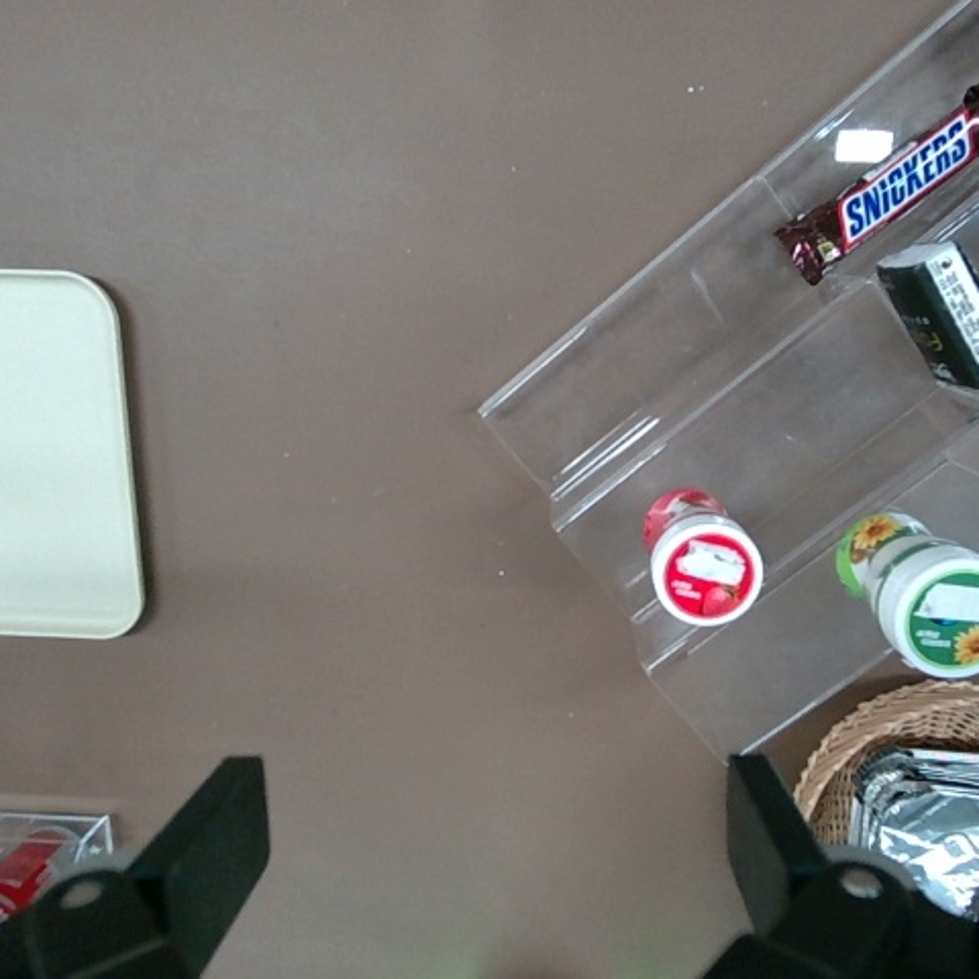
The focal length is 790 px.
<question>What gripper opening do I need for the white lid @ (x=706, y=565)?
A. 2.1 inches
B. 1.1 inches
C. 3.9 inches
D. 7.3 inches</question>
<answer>A.</answer>
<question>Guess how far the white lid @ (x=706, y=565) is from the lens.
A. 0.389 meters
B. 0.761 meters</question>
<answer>A.</answer>
